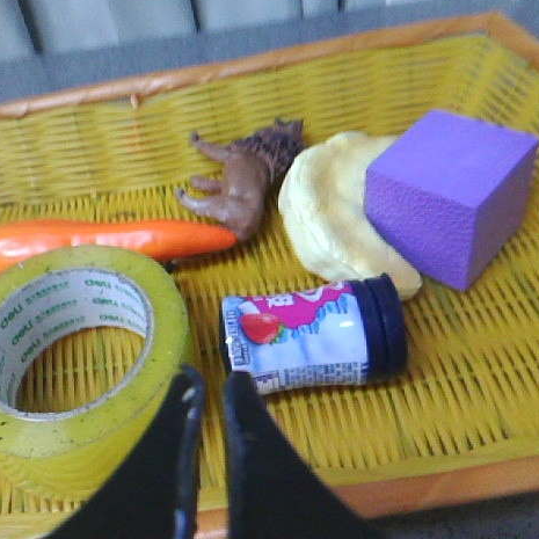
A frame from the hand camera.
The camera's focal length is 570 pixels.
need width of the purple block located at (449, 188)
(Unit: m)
0.080 meters.

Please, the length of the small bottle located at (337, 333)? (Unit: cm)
7.7 centimeters.

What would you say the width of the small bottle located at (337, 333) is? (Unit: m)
0.042 meters.

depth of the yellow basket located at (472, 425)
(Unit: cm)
25.1 centimeters.

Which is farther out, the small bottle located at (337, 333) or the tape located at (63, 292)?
The tape.

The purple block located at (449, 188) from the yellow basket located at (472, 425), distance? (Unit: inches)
4.2 inches.

